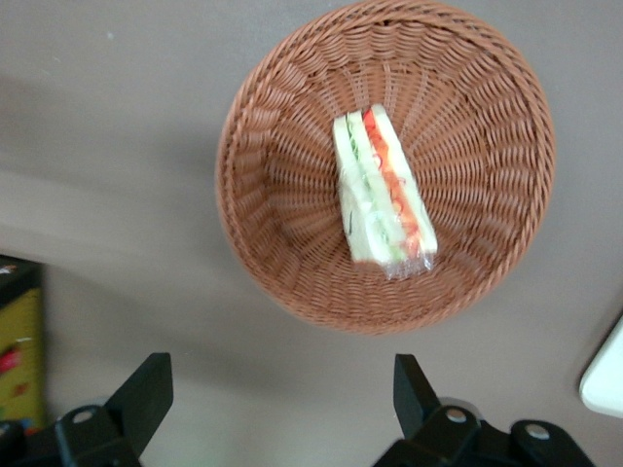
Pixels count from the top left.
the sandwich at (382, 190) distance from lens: 29.2 cm
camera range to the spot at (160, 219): 39.7 cm
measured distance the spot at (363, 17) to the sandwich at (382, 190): 13.3 cm
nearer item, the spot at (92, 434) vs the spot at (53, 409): the spot at (92, 434)
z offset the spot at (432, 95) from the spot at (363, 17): 5.7 cm
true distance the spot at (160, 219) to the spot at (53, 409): 31.5 cm
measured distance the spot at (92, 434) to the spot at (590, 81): 44.4 cm
